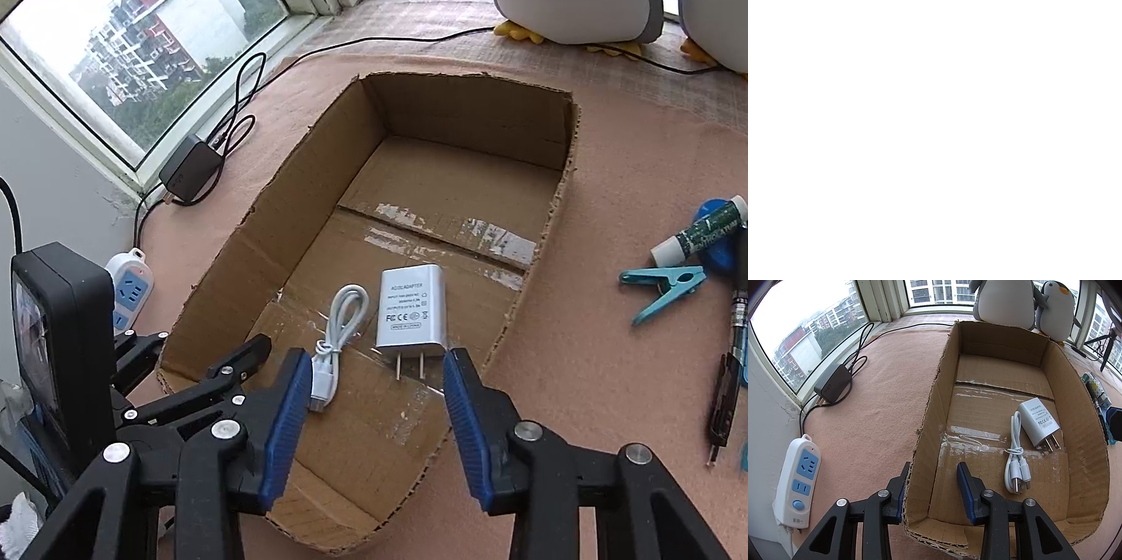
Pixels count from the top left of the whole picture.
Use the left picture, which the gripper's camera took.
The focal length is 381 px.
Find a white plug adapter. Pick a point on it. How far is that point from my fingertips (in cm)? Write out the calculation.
Where the fingertips would meet: at (378, 365), depth ≈ 12.9 cm
White plug adapter: at (412, 306), depth ≈ 20.0 cm
Ahead = object depth - fingertip depth = 20.0 - 12.9 = 7.1 cm
Right of the fingertips ≈ 1.8 cm
Down from the fingertips ≈ -1.2 cm
Total distance = sqrt(ahead^2 + right^2 + down^2) = sqrt(7.1^2 + 1.8^2 + (-1.2)^2) = 7.4 cm
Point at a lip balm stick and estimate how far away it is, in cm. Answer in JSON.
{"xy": [701, 230], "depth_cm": 15.4}
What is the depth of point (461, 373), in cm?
9.9
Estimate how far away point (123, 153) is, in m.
0.42
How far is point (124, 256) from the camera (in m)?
0.32
